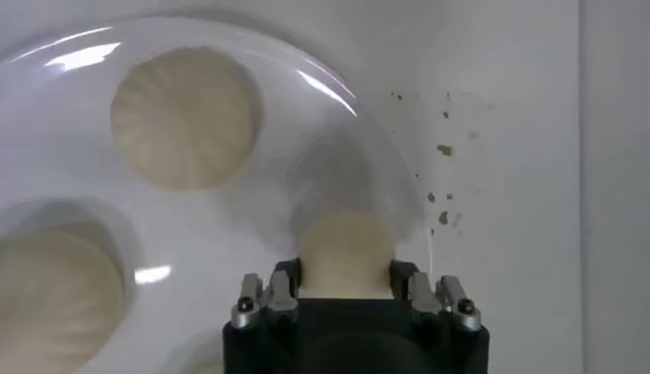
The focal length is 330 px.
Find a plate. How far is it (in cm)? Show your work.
Location: (186, 241)
Edges: (48, 227), (362, 106)
Size in pixels = √((362 - 48)² + (227 - 106)²) = 337 px
Physical size ≈ 20.8 cm
Distance from the camera = focal length · physical size / size in pixels = 330 · 20.8 / 337 = 20.4 cm
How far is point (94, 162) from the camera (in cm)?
19.9
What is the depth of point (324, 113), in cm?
23.1
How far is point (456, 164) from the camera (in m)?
0.275
